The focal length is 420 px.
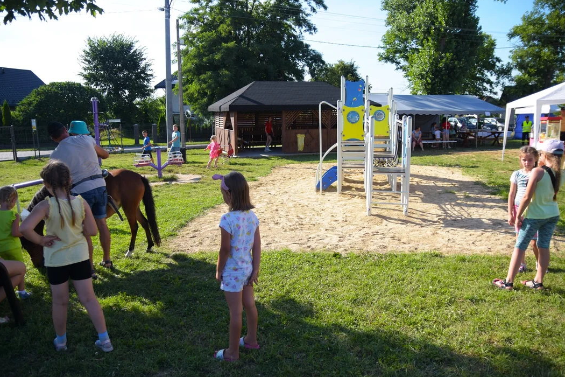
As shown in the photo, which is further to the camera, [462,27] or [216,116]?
[462,27]

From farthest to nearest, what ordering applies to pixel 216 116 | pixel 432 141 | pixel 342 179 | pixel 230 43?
pixel 230 43
pixel 216 116
pixel 432 141
pixel 342 179

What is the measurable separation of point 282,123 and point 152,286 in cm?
1669

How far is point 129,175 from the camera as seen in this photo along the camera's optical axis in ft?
18.9

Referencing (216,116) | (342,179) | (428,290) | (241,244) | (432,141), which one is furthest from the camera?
(216,116)

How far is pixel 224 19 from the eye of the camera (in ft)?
108

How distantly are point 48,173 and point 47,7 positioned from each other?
3.31 m

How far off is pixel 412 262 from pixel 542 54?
45.0 metres

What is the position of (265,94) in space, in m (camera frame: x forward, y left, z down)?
(21.34, 0.90, -4.81)

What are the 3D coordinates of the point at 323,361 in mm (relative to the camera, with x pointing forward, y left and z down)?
(3253, -318, 1354)

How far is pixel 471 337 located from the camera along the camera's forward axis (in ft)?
11.6

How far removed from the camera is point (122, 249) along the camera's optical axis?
599 centimetres

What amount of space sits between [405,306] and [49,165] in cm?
346

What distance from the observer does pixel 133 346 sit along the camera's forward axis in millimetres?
3466

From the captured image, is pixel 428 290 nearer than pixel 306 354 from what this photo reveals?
No

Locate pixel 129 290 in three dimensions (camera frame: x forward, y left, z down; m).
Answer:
(4.60, 1.69, 1.13)

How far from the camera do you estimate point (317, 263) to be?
5.37 metres

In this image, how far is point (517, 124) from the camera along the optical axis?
3075cm

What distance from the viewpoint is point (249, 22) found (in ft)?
108

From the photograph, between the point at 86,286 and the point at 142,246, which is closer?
the point at 86,286

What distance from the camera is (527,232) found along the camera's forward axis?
4.31m

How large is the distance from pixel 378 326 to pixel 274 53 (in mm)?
31570

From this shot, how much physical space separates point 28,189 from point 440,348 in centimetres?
1165
